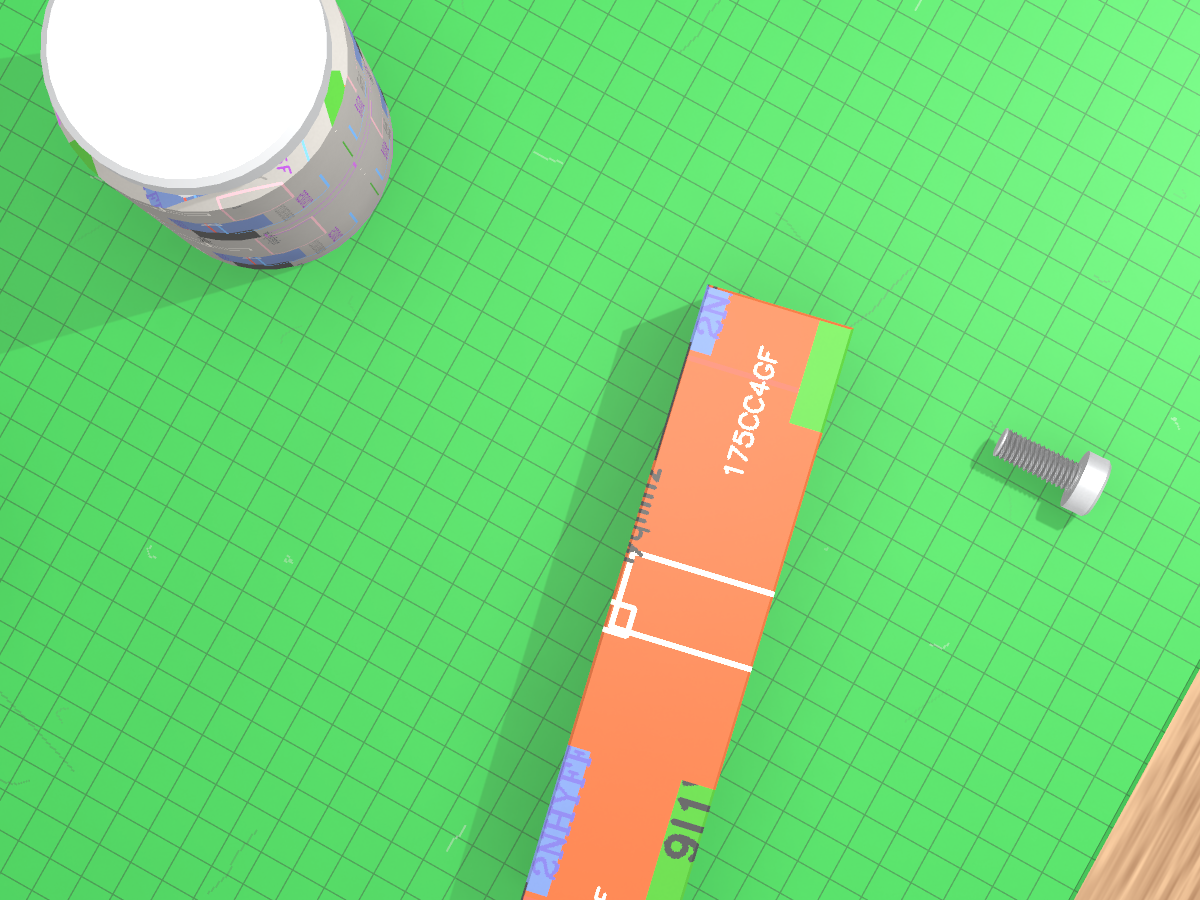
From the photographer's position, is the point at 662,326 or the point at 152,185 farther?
the point at 662,326

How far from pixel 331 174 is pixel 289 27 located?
60 millimetres

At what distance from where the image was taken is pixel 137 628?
71.6 cm

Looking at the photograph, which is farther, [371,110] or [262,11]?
[371,110]

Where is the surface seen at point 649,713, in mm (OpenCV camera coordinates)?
(15, 77, 675)

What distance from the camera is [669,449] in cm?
67.9

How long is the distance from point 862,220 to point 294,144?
208 mm

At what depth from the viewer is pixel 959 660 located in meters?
0.71

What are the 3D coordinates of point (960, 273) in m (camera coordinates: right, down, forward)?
(0.113, -0.055, 0.719)

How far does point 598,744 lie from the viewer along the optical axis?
2.215ft

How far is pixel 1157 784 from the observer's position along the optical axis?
4.553 ft

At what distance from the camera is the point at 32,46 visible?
0.73m

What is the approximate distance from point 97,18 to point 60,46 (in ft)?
0.04

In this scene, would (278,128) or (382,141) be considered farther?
(382,141)

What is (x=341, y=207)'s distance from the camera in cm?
67.2

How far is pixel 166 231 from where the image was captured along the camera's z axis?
0.72m

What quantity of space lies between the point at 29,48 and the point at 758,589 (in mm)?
286
